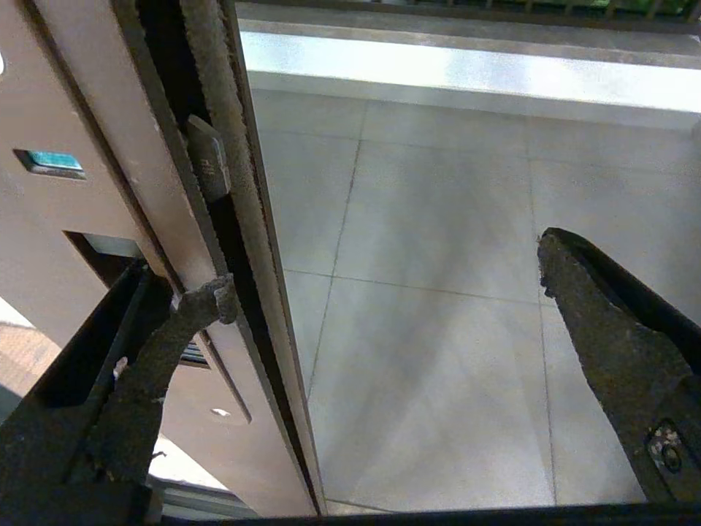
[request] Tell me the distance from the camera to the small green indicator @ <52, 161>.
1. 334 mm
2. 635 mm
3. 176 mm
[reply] 3
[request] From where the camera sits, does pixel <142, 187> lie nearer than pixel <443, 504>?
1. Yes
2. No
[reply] 1
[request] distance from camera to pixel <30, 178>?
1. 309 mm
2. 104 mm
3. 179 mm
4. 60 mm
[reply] 3
